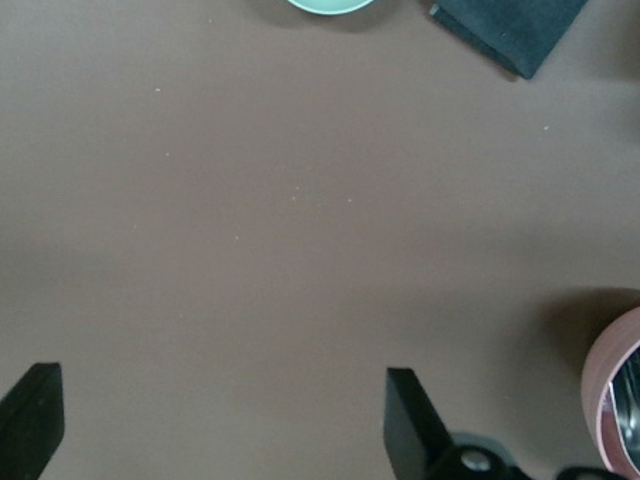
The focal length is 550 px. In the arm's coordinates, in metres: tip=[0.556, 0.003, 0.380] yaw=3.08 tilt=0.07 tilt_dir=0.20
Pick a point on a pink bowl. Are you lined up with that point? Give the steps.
Pink bowl: at (637, 325)
Spot straight below the gripper: (277, 188)
Gap right in the picture ≈ 0.309 m
Gap up in the picture ≈ -0.108 m
Picture right, in the arm's axes = (cos(yaw), sin(yaw)) = (cos(3.08), sin(3.08)) = (-0.998, 0.062)
Picture up, in the arm's axes = (-sin(yaw), cos(yaw)) = (-0.062, -0.998)
Move = gap right × picture right + gap up × picture up = 0.309 × (-0.998, 0.062) + (-0.108) × (-0.062, -0.998) = (-0.302, 0.127) m
Goal = tip + move = (0.556, 0.003) + (-0.302, 0.127) = (0.254, 0.130) m
Length of the move = √((-0.302)² + 0.127²) = 0.328 m
Lined up (within 0.02 m)? 0.328 ≥ 0.02, so no
